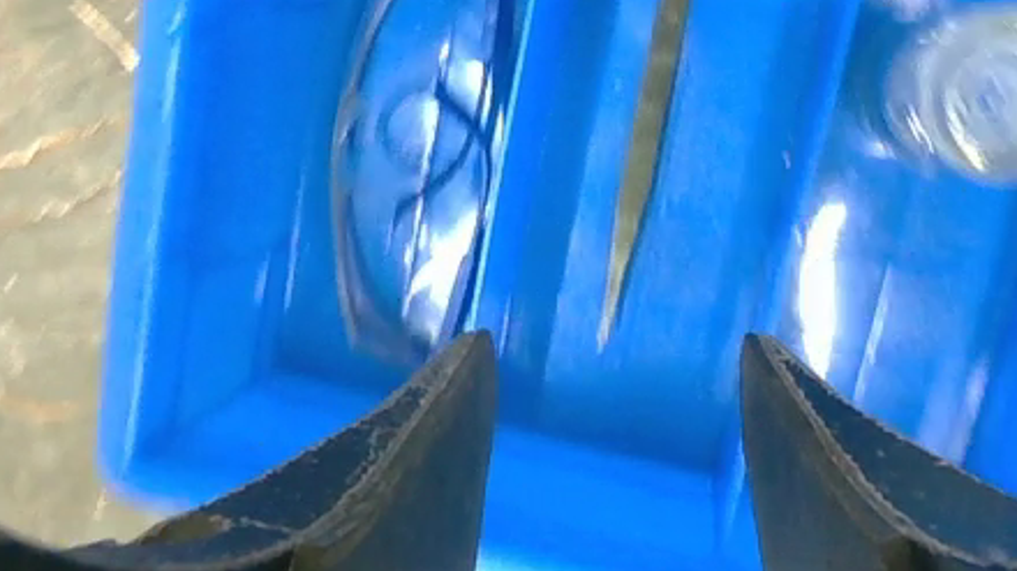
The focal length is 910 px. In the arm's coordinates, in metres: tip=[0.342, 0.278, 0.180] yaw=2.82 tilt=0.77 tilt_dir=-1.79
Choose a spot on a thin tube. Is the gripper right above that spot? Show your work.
Thin tube: at (648, 158)
Spot straight below the gripper: (669, 241)
Offset right in the picture ≈ -0.006 m
Offset up in the picture ≈ 0.028 m
Picture right, in the arm's axes = (cos(yaw), sin(yaw)) = (cos(2.82), sin(2.82)) = (-0.949, 0.316)
Picture up, in the arm's axes = (-sin(yaw), cos(yaw)) = (-0.316, -0.949)
Move = offset right · picture right + offset up · picture up = -0.006 · (-0.949, 0.316) + 0.028 · (-0.316, -0.949) = (-0.003, -0.028) m
Target = tip + move = (0.342, 0.278) + (-0.003, -0.028) = (0.339, 0.250) m
Distance to move = √((-0.003)² + (-0.028)²) = 0.028 m
Lined up (within 0.02 m)? 0.028 ≥ 0.02, so no
